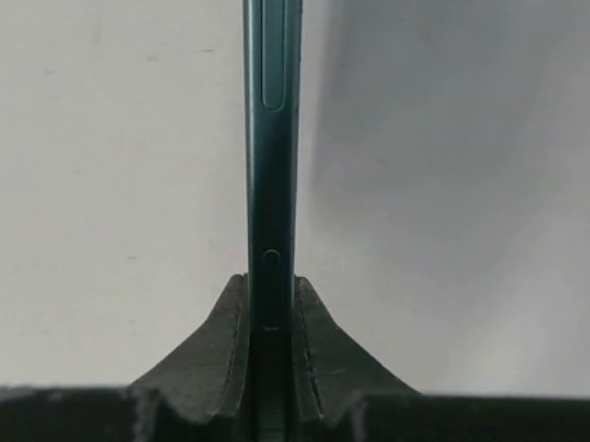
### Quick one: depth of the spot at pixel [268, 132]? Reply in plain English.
Looks like 91 mm.

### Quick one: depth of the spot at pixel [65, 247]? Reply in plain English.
Looks like 252 mm.

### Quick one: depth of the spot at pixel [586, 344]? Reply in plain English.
Looks like 185 mm.

